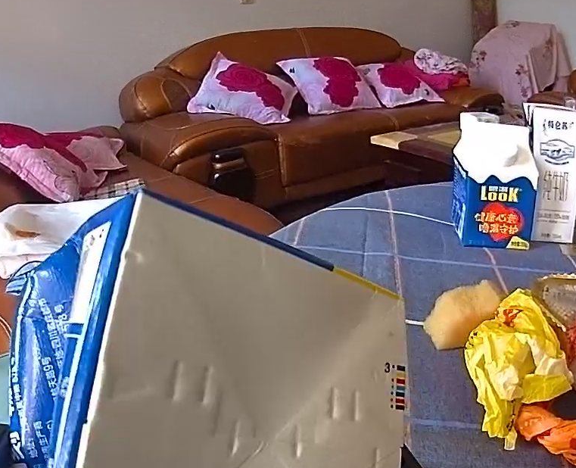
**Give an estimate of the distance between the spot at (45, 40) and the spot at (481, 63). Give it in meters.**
3.26 m

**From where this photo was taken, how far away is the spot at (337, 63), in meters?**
2.61 m

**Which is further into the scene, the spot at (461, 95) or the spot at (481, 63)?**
the spot at (481, 63)

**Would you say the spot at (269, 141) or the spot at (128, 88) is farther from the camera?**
the spot at (128, 88)

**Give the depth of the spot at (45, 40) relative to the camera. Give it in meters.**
2.14 m

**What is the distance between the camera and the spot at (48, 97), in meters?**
2.24 m

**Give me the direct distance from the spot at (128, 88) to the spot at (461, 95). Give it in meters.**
1.99 m

